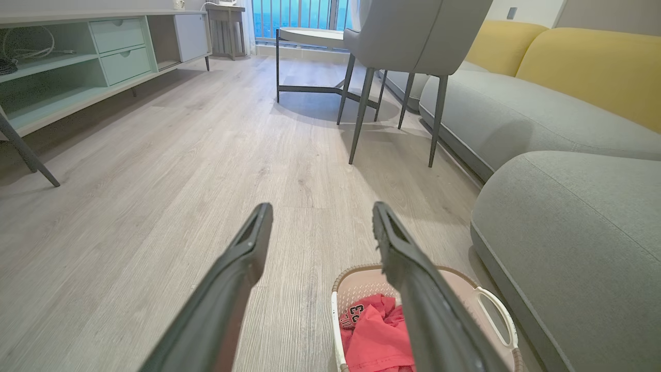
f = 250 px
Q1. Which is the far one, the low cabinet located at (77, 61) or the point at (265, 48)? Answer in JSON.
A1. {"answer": "point at (265, 48)"}

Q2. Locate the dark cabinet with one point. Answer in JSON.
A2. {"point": null}

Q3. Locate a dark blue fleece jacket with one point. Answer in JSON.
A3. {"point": null}

